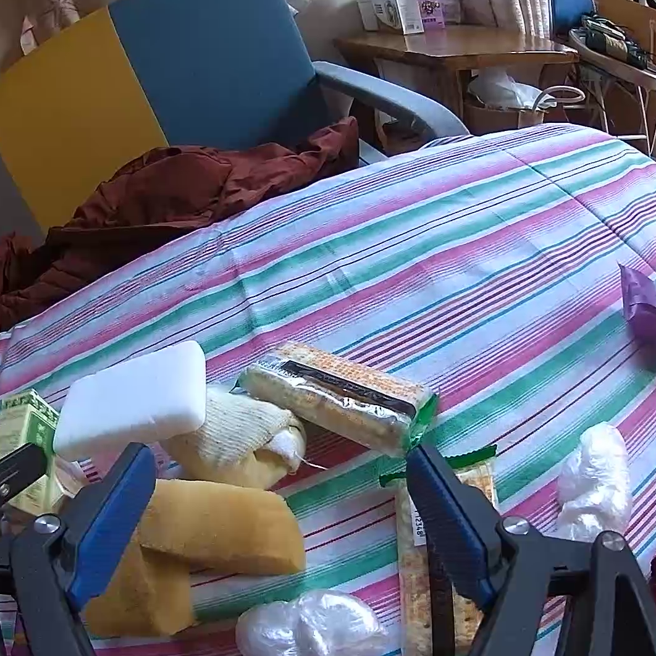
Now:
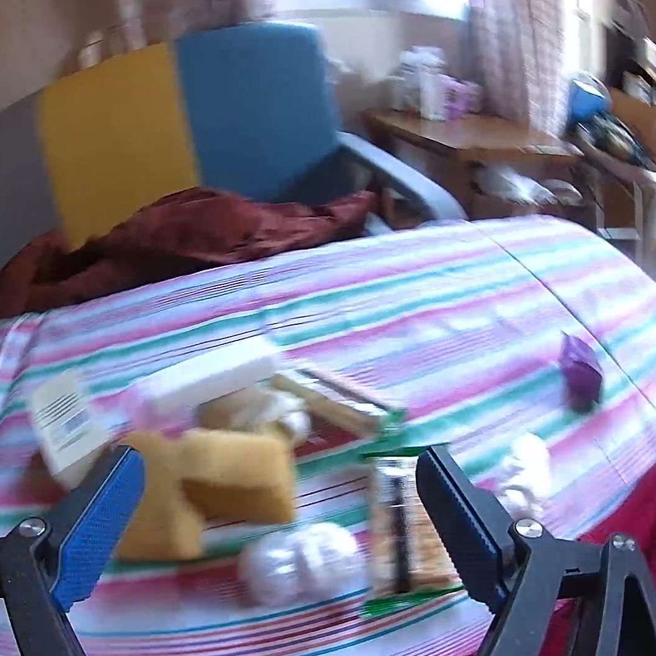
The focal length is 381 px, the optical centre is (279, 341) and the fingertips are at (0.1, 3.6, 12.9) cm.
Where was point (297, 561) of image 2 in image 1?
[301, 644]
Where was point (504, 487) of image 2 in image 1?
[578, 510]
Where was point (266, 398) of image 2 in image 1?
[247, 417]
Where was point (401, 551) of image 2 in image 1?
[438, 613]
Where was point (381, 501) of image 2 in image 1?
[411, 544]
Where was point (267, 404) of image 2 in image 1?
[248, 427]
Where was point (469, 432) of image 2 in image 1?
[522, 419]
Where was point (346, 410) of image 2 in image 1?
[353, 416]
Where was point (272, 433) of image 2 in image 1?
[257, 464]
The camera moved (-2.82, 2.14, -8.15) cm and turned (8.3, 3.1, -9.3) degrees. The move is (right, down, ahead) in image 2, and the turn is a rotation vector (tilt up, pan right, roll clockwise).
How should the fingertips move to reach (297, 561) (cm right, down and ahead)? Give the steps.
In image 1: (301, 644)
Lens distortion: too large to triangulate
Depth ~ 18.3 cm
Right of the camera ~ 0.9 cm
Down from the camera ~ 12.1 cm
From the fingertips = (right, down, depth) - fingertips = (0.9, 12.1, 18.3) - (0.1, 3.6, 12.9) = (0.8, 8.5, 5.4) cm
Between the fingers? no
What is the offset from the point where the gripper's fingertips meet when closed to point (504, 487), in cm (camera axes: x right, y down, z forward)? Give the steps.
In image 1: (578, 510)
Lens distortion: too large to triangulate
Depth ~ 19.5 cm
Right of the camera ~ 14.1 cm
Down from the camera ~ 9.2 cm
From the fingertips = (right, down, depth) - fingertips = (14.1, 9.2, 19.5) - (0.1, 3.6, 12.9) = (14.0, 5.6, 6.6) cm
Between the fingers? no
